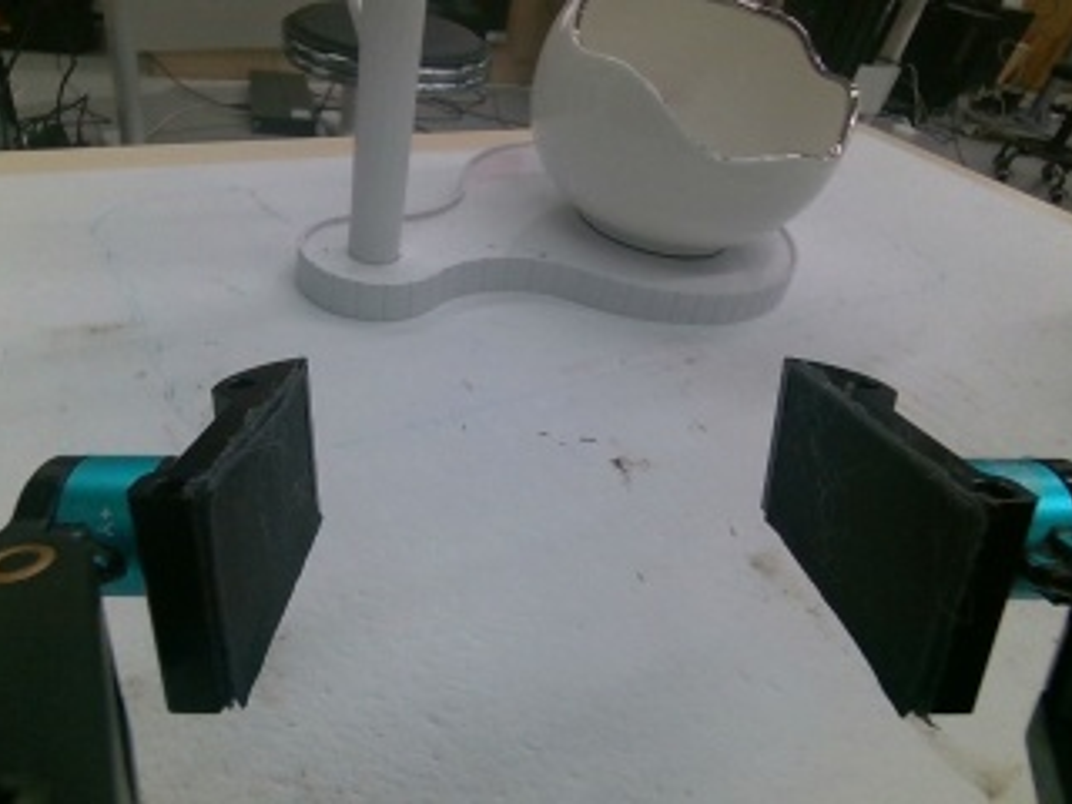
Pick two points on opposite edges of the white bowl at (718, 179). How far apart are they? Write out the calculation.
Actual size ≈ 13.1 cm
Edges: (534, 127), (849, 127)
Size in the image = 849 - 534 = 315 px
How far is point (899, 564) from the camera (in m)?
0.080
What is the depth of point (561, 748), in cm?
15.7
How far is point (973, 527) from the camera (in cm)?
6.9
